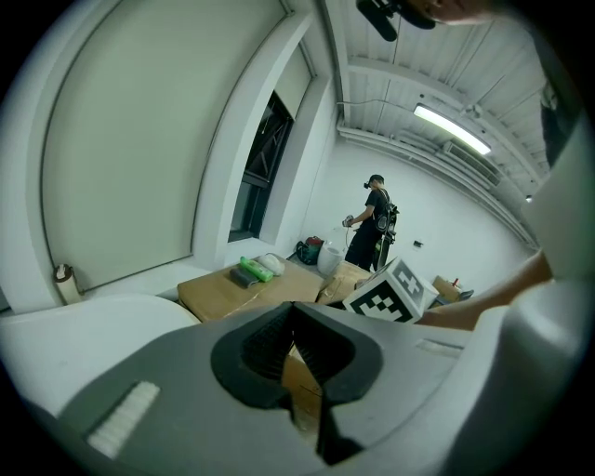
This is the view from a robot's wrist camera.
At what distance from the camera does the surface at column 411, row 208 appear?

The camera is 92.1 inches from the surface at column 411, row 208.

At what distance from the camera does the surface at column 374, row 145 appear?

The camera is 90.7 inches from the surface at column 374, row 145.

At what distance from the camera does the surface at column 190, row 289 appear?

The camera is 18.6 inches from the surface at column 190, row 289.

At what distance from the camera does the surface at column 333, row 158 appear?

The camera is 103.2 inches from the surface at column 333, row 158.

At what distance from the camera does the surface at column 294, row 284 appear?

The camera is 31.5 inches from the surface at column 294, row 284.

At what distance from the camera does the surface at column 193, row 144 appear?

The camera is 22.0 inches from the surface at column 193, row 144.

